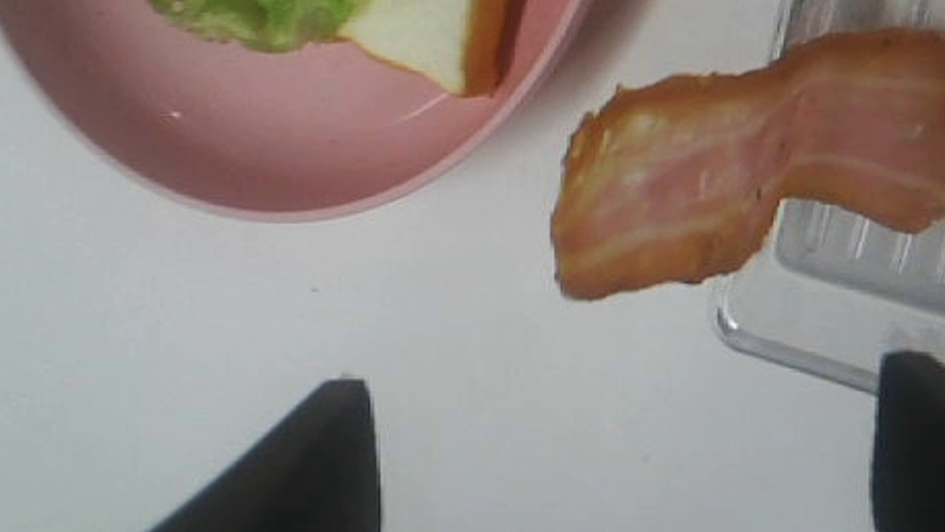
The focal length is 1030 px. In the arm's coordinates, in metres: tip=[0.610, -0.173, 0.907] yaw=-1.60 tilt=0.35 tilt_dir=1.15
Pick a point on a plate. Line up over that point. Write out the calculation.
Plate: at (319, 131)
Where the gripper would land: (748, 221)
Offset right in the picture ≈ -0.137 m
Offset up in the picture ≈ -0.001 m
Picture right, in the arm's axes = (cos(yaw), sin(yaw)) = (cos(-1.60), sin(-1.60)) = (-0.029, -1.000)
Picture up, in the arm's axes = (-sin(yaw), cos(yaw)) = (1.000, -0.029)
Move = offset right × picture right + offset up × picture up = -0.137 × (-0.029, -1.000) + (-0.001) × (1.000, -0.029) = (0.003, 0.137) m
Goal = tip + move = (0.610, -0.173) + (0.003, 0.137) = (0.613, -0.036) m
Distance to move = √(0.003² + 0.137²) = 0.137 m
Lined up to begin with (within 0.02 m)? 0.137 ≥ 0.02, so no
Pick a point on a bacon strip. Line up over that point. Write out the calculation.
Bacon strip: at (861, 121)
Where the gripper would land: (748, 221)
Offset right in the picture ≈ 0.019 m
Offset up in the picture ≈ 0.015 m
Picture right, in the arm's axes = (cos(yaw), sin(yaw)) = (cos(-1.60), sin(-1.60)) = (-0.029, -1.000)
Picture up, in the arm's axes = (-sin(yaw), cos(yaw)) = (1.000, -0.029)
Move = offset right × picture right + offset up × picture up = 0.019 × (-0.029, -1.000) + 0.015 × (1.000, -0.029) = (0.014, -0.019) m
Goal = tip + move = (0.610, -0.173) + (0.014, -0.019) = (0.624, -0.192) m
Distance to move = √(0.014² + (-0.019)²) = 0.024 m
Lined up to begin with (within 0.02 m)? 0.024 ≥ 0.02, so no
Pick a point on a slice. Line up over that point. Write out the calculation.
Slice: at (433, 23)
Where the gripper would land: (748, 221)
Offset right in the picture ≈ -0.092 m
Offset up in the picture ≈ 0.033 m
Picture right, in the arm's axes = (cos(yaw), sin(yaw)) = (cos(-1.60), sin(-1.60)) = (-0.029, -1.000)
Picture up, in the arm's axes = (-sin(yaw), cos(yaw)) = (1.000, -0.029)
Move = offset right × picture right + offset up × picture up = -0.092 × (-0.029, -1.000) + 0.033 × (1.000, -0.029) = (0.036, 0.091) m
Goal = tip + move = (0.610, -0.173) + (0.036, 0.091) = (0.646, -0.082) m
Distance to move = √(0.036² + 0.091²) = 0.098 m
Lined up to begin with (within 0.02 m)? 0.098 ≥ 0.02, so no
